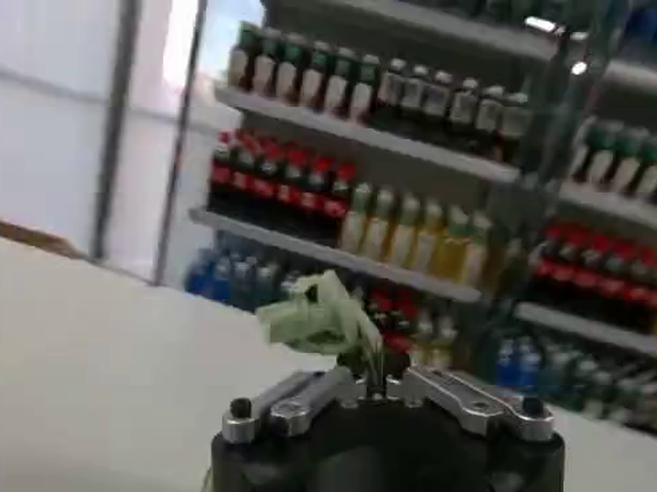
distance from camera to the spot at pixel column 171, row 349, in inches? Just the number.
19.4

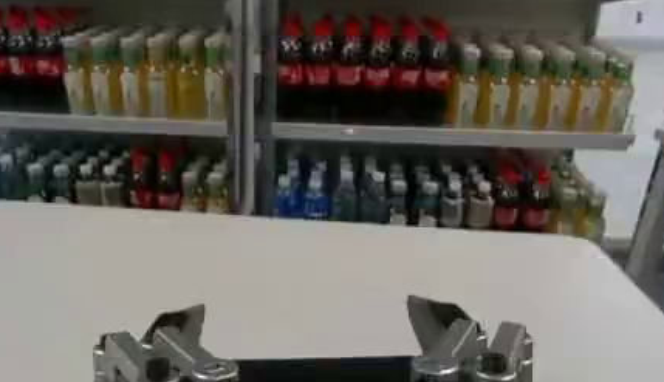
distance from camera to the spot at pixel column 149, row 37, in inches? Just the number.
51.8

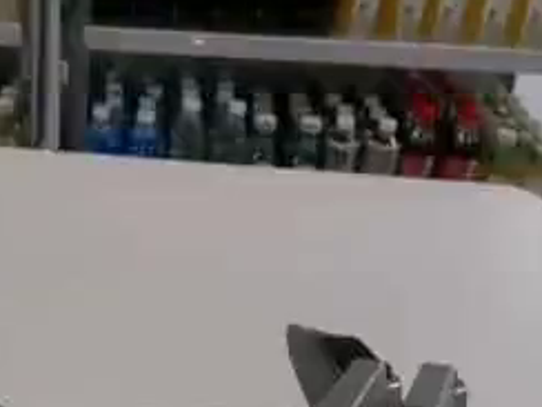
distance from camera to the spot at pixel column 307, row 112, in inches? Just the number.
55.6

